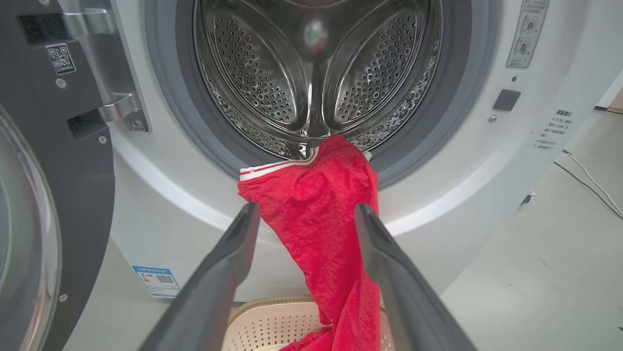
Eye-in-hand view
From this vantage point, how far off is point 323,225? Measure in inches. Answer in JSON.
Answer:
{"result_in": 11.8}
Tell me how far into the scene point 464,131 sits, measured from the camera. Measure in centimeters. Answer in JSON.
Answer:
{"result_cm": 25.3}
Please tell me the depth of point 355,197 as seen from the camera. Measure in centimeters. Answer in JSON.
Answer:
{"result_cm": 27.8}
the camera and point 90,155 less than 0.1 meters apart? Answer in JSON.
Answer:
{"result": false}
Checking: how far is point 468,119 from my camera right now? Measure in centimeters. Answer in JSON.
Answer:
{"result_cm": 24.3}
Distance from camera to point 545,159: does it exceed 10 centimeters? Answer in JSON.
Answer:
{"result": true}
